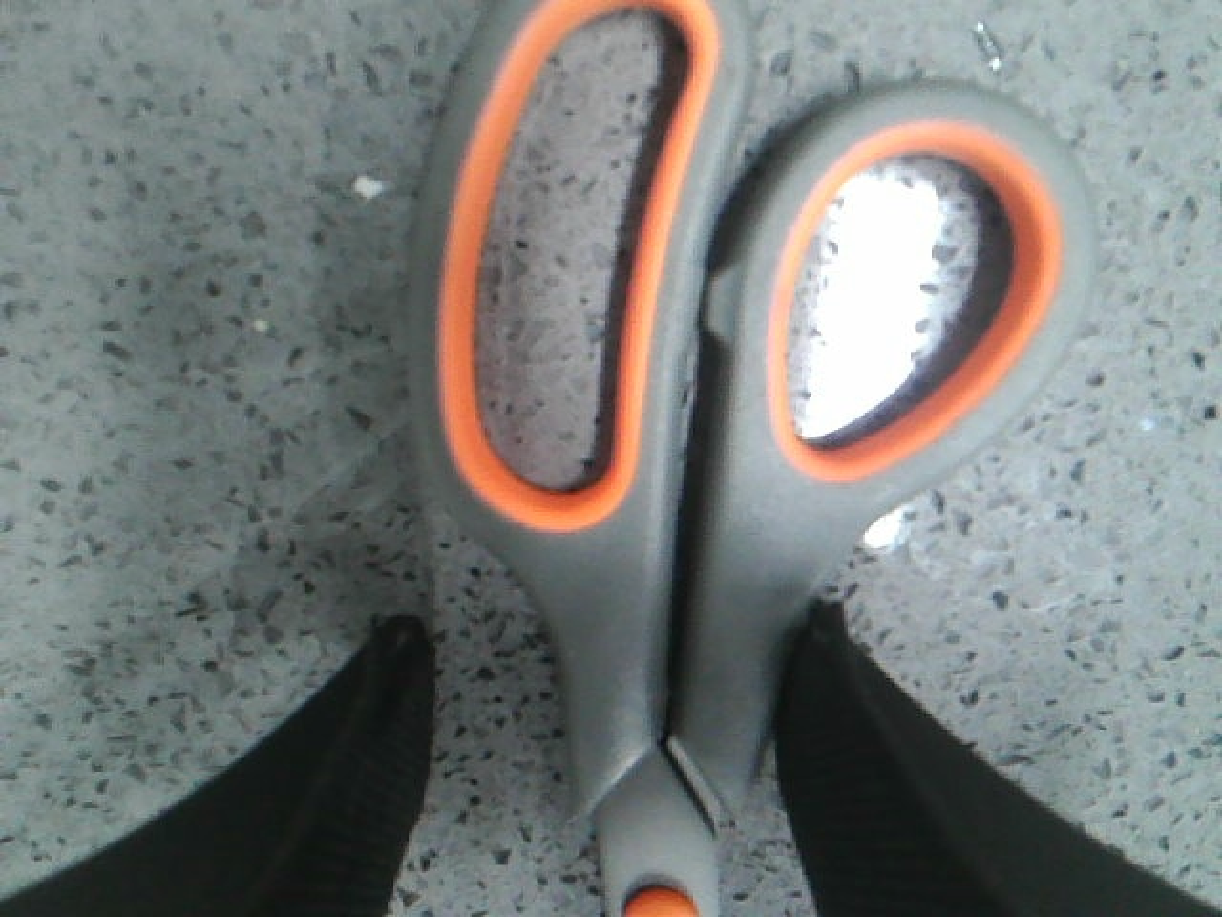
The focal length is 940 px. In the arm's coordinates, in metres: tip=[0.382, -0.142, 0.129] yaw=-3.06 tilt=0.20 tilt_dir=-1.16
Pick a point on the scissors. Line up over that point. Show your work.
Scissors: pixel (669, 669)
Going straight down, the gripper lands at: (611, 669)
Gap right in the picture: about 0.008 m
Gap up in the picture: about -0.001 m
Picture right, in the arm's axes = (cos(yaw), sin(yaw)) = (cos(-3.06), sin(-3.06)) = (-0.997, -0.082)
Picture up, in the arm's axes = (-sin(yaw), cos(yaw)) = (0.082, -0.997)
Move = gap right * picture right + gap up * picture up = 0.008 * (-0.997, -0.082) + (-0.001) * (0.082, -0.997) = (-0.008, 0.000) m
New position = tip + move = (0.382, -0.142) + (-0.008, 0.000) = (0.374, -0.142) m
Length of the move = sqrt((-0.008)^2 + 0.000^2) = 0.008 m
Lined up already (within 0.02 m)? 0.008 < 0.02, so yes
